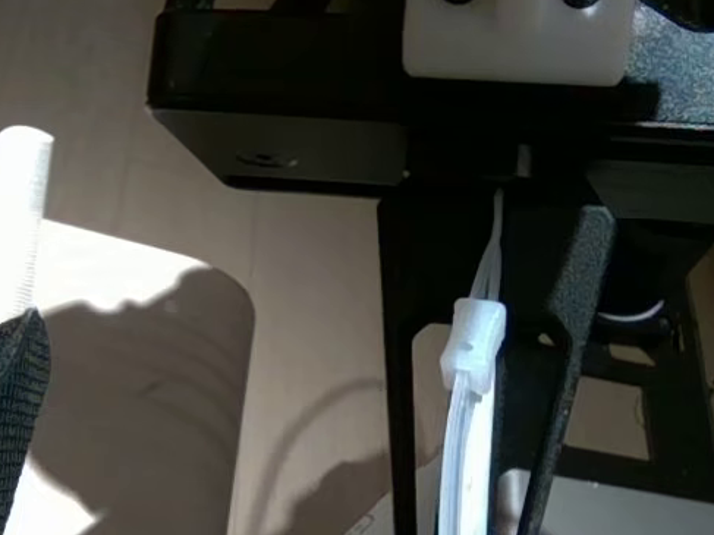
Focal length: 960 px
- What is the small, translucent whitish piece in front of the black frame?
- It appears to be a plastic slider or clip fitted around pale, flexible strands.
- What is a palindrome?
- A palindrome is a word or phrase that reads the same forwards and backwards, such as "level".
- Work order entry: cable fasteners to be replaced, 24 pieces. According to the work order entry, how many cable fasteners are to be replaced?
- 24 pieces
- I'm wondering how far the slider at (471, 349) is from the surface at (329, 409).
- 116.9 cm
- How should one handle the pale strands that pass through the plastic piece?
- They should be held gently and moved without sharp pulling or kinking, so that they are not damaged.
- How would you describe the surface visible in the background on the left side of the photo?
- It is a plain beige or tan surface crossed by bright patches of light and dark shadows.
